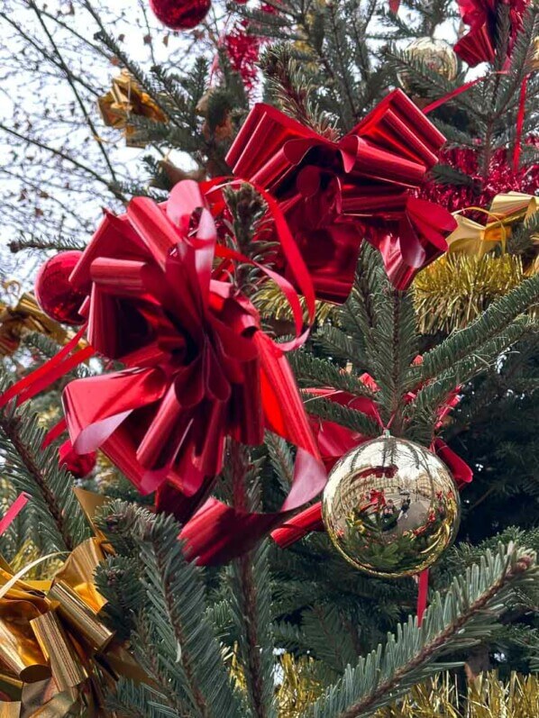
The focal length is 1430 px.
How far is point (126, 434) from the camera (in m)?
0.819
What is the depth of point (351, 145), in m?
0.910
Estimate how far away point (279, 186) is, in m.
0.944
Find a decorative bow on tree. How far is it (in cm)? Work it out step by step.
Location: (182, 367)
Endpoints: (136, 199), (236, 550)
Apparent size = √((236 − 136)² + (550 − 199)²) = 365 px
Actual size ≈ 20.0 cm
Distance = focal length × actual size ÷ apparent size = 1430 × 20.0 ÷ 365 = 78.4 cm
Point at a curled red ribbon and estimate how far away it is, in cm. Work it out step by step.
Location: (348, 189)
Endpoints: (236, 137), (443, 236)
Apparent size = √((443 − 236)² + (236 − 137)²) = 229 px
Actual size ≈ 15.1 cm
Distance = focal length × actual size ÷ apparent size = 1430 × 15.1 ÷ 229 = 94.3 cm
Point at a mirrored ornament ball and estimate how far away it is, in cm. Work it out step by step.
Location: (390, 508)
Endpoints: (361, 445), (421, 569)
Apparent size = √((421 − 361)² + (569 − 445)²) = 138 px
Actual size ≈ 8.5 cm
Distance = focal length × actual size ÷ apparent size = 1430 × 8.5 ÷ 138 = 88.1 cm
